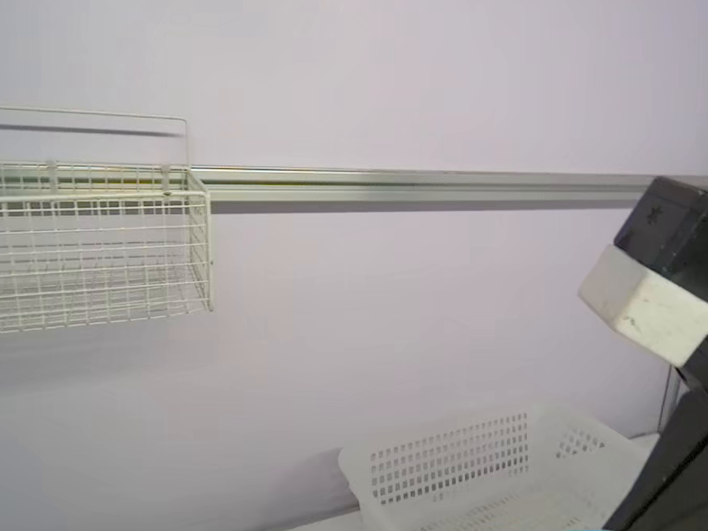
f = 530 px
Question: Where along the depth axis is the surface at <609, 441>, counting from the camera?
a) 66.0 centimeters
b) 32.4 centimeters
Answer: a)

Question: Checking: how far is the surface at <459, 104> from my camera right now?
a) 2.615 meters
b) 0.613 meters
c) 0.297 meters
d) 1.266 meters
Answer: b)

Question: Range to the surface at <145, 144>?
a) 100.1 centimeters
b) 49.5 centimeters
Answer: b)

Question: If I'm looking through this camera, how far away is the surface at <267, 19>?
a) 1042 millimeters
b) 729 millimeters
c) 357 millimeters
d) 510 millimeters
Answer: d)

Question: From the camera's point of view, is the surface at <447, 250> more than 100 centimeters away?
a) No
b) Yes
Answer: a)

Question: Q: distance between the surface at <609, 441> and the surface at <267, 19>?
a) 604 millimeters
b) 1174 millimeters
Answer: a)

